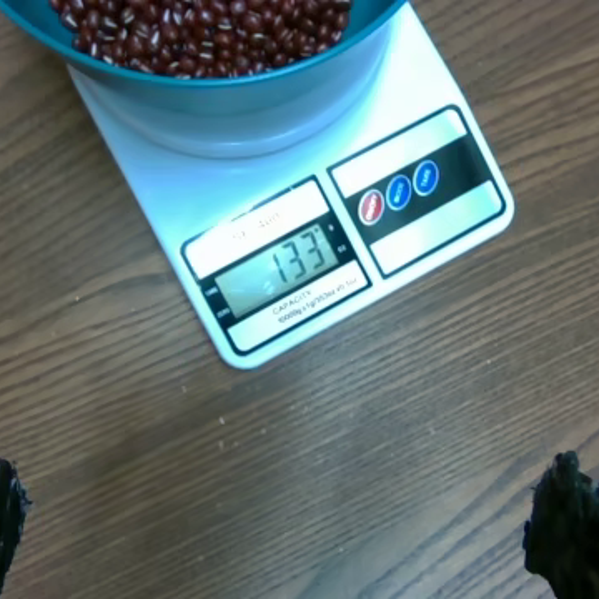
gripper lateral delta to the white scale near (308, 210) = right 0.010 meters
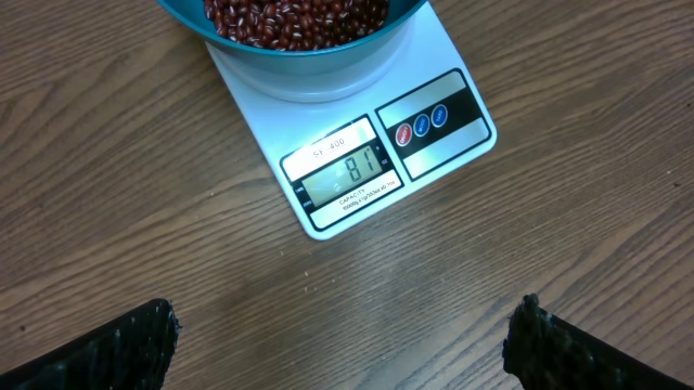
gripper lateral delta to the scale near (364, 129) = right 0.012 meters
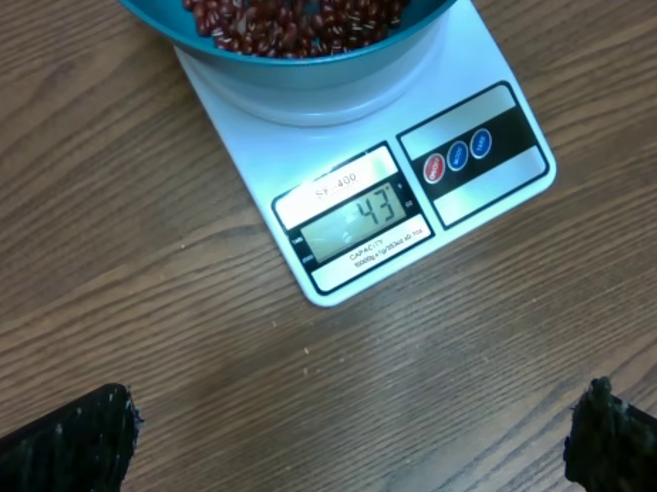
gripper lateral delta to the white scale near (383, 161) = right 0.012 meters
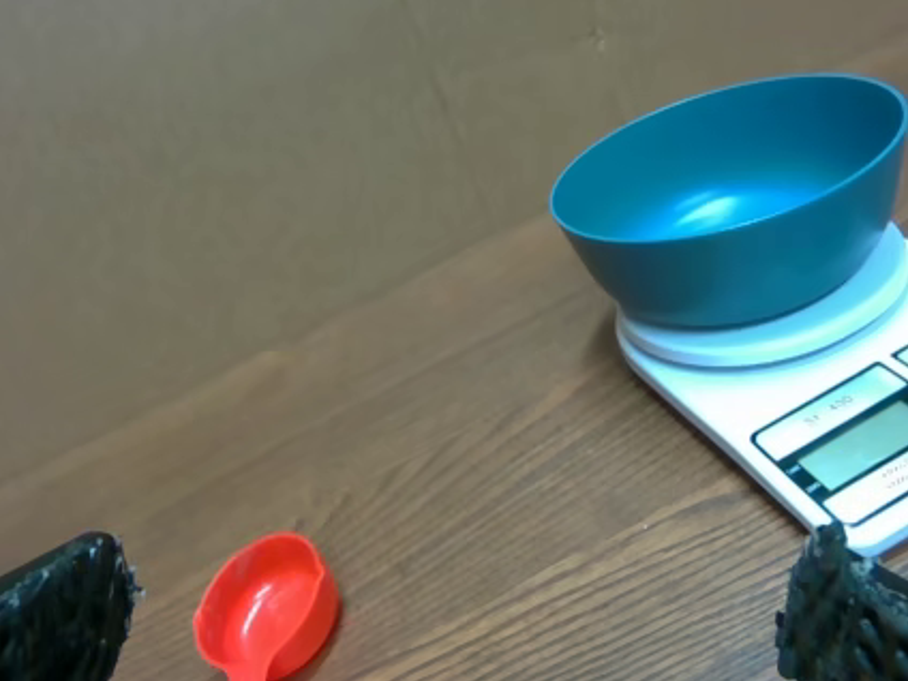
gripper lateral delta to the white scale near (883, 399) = right 0.168 meters
